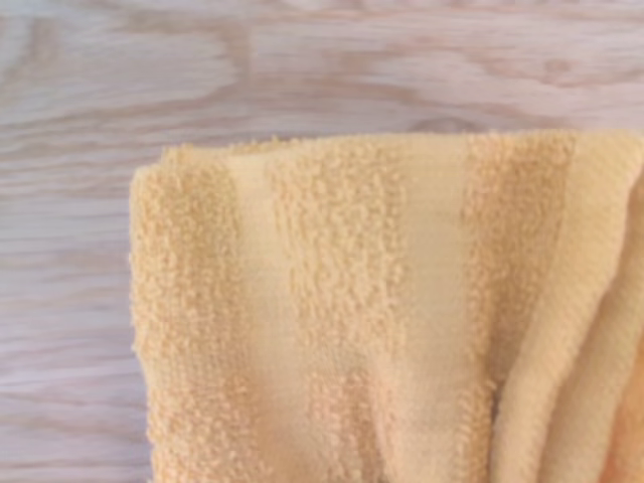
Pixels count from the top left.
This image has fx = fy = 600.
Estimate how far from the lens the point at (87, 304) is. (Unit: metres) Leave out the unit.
0.161

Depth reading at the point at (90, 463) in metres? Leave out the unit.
0.160

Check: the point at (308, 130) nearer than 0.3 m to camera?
yes

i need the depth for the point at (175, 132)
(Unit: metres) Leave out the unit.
0.163

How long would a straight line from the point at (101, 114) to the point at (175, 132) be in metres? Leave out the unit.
0.021

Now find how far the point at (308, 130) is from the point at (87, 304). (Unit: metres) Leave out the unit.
0.075

